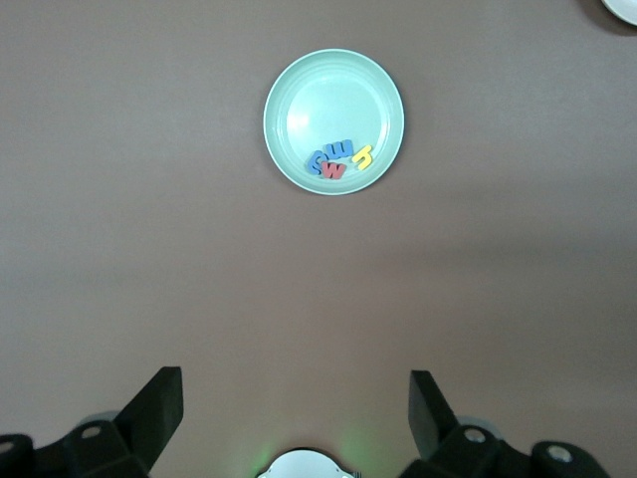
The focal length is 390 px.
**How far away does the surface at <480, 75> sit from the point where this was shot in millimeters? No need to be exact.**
544 millimetres

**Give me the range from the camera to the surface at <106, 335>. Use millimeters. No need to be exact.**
668 millimetres

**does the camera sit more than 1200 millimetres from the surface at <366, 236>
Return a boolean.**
False

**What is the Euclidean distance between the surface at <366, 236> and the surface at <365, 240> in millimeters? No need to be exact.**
7 millimetres

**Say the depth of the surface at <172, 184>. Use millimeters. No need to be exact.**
600 millimetres

